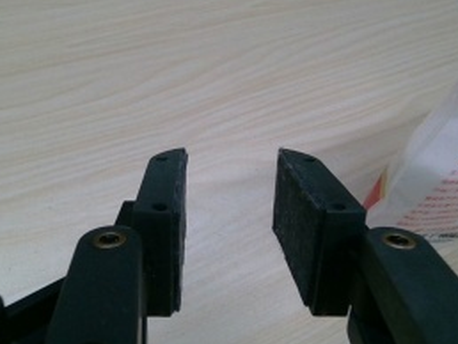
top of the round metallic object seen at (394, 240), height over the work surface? 12.1 cm
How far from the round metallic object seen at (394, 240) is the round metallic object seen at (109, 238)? 6.6 cm
